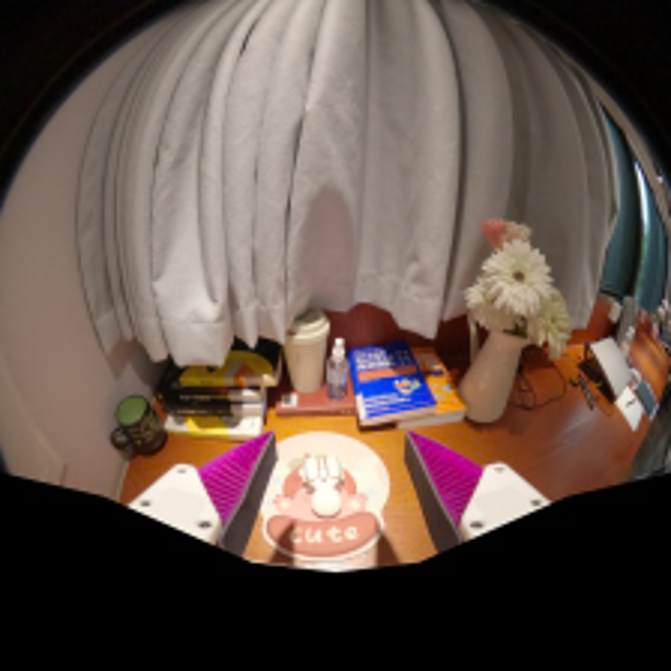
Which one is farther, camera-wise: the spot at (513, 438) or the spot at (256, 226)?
The spot at (513, 438) is the more distant one.
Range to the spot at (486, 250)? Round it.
It's 16 in away.
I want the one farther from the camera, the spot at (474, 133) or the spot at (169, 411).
The spot at (169, 411) is the more distant one.
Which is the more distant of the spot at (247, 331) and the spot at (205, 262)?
The spot at (247, 331).
